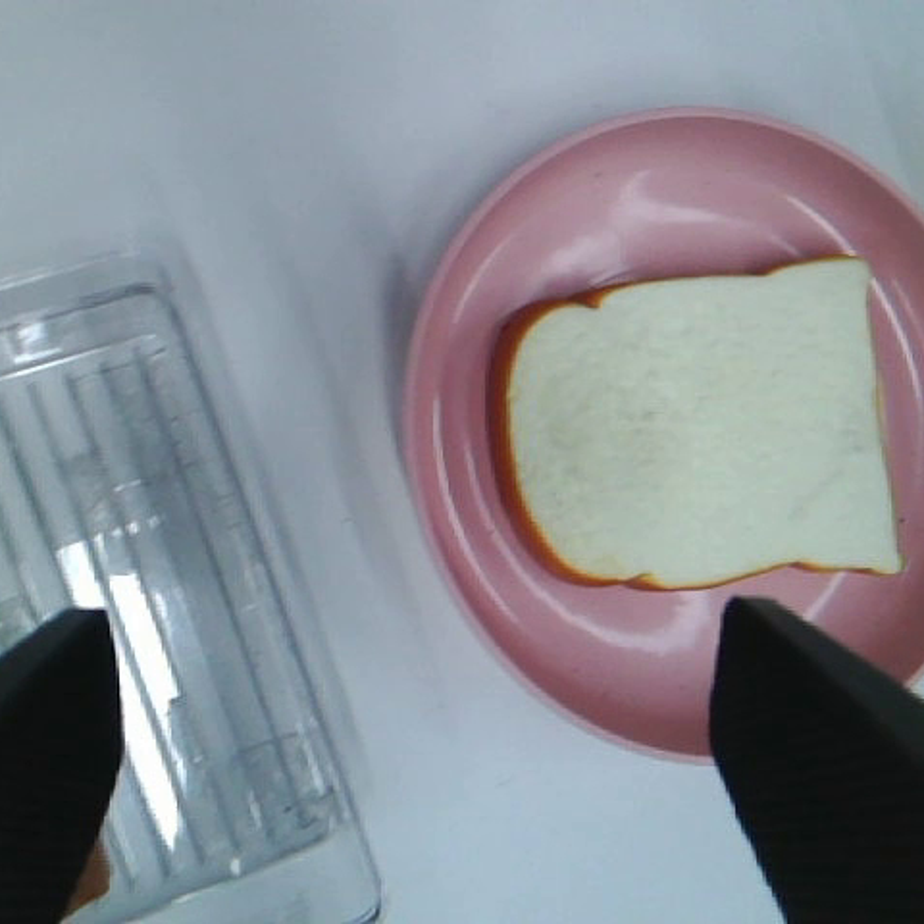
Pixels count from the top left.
Input: Give me the side offset to the white bread slice near (690, 437), measured from the fingertips. Give it in inches.
Output: 3.6 right
Input: how far is the hand from the plate near (672, 191) at the finger tips
Give it in inches. Leave out the unit.
Output: 9.9
Input: If the end effector travels 3 inches straight along where it's pointed, does it stop short of the white bread slice near (690, 437)?
Output: Yes.
